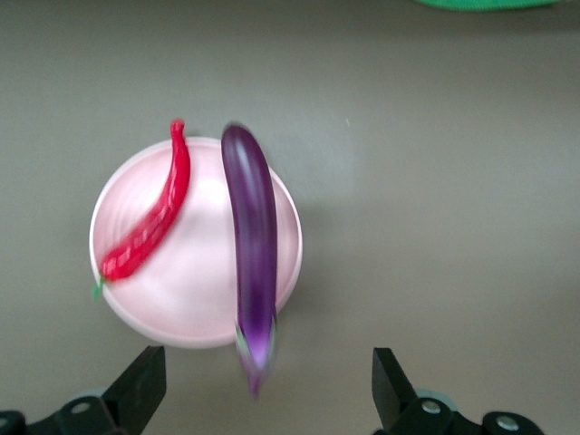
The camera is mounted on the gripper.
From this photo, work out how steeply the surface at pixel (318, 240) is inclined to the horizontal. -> about 0°
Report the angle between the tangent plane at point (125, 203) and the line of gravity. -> about 69°
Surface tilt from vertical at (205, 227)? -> about 89°
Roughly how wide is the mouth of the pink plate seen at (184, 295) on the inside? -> about 18.8 cm
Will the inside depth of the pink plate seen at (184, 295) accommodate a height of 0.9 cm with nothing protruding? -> yes
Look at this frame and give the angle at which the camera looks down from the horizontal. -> about 82°
